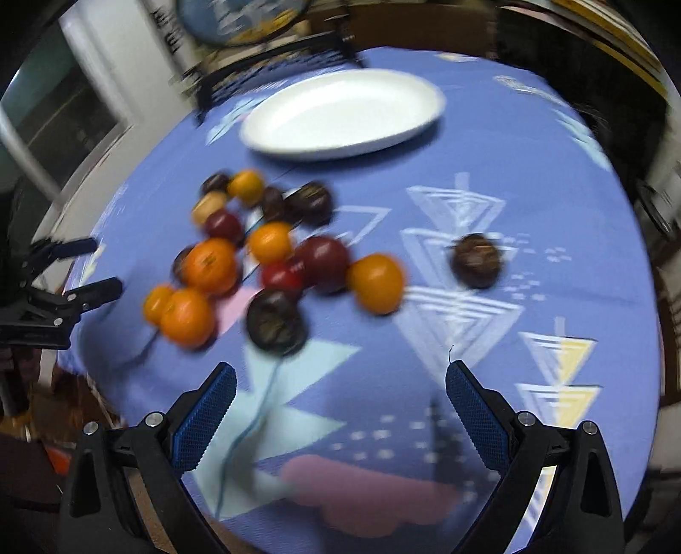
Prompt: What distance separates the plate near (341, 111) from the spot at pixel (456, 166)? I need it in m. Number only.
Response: 0.184

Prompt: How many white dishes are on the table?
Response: One

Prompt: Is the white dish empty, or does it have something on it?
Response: Empty

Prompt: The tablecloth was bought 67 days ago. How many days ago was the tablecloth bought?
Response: The tablecloth was bought 67 days ago.

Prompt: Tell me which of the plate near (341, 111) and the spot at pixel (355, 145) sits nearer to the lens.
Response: spot at pixel (355, 145)

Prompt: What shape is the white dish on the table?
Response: Oval

